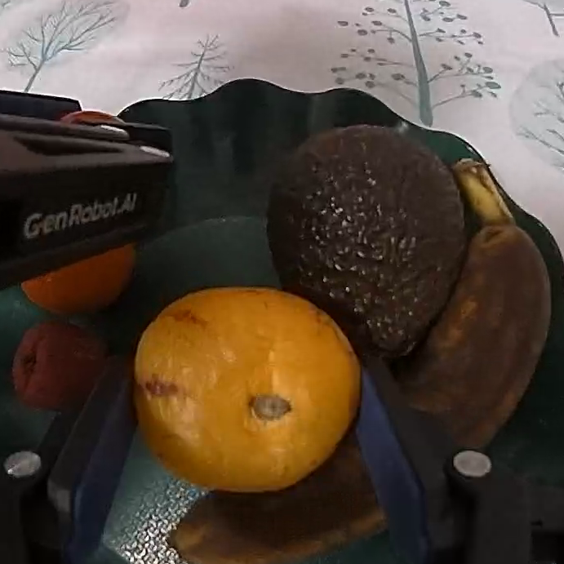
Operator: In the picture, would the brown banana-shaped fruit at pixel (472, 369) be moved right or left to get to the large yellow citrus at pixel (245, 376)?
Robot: Left
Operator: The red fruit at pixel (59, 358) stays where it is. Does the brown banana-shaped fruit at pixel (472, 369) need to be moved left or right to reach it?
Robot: Left
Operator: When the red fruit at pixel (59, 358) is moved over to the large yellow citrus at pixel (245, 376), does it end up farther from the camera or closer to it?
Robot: Closer
